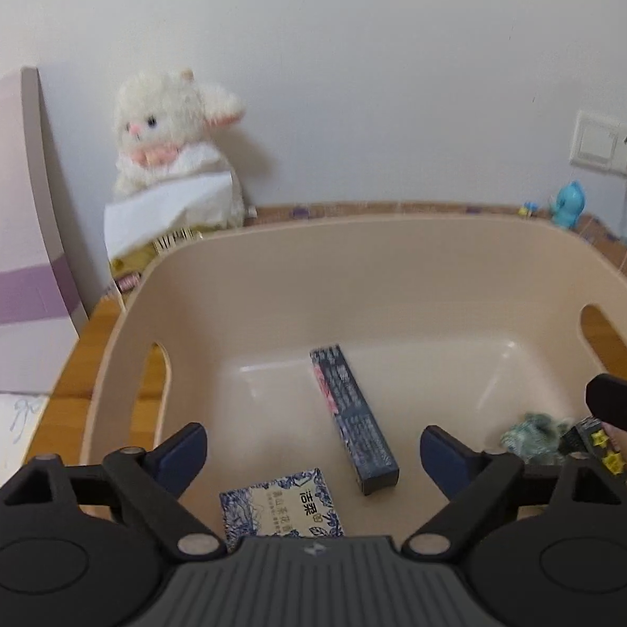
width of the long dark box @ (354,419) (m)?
0.024 meters.
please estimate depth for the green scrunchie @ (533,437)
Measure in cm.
22.2 centimeters.
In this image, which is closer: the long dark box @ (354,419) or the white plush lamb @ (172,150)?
The long dark box.
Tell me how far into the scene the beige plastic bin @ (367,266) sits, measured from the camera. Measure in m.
0.267 meters.
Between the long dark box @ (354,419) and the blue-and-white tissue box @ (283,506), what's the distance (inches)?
2.9 inches.
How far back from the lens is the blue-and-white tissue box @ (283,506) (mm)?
204 millimeters.
